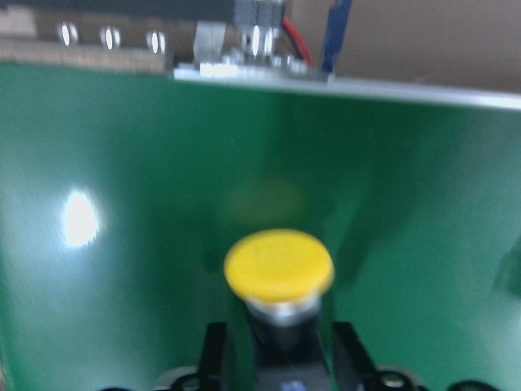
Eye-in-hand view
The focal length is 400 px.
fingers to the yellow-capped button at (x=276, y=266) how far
~42 mm
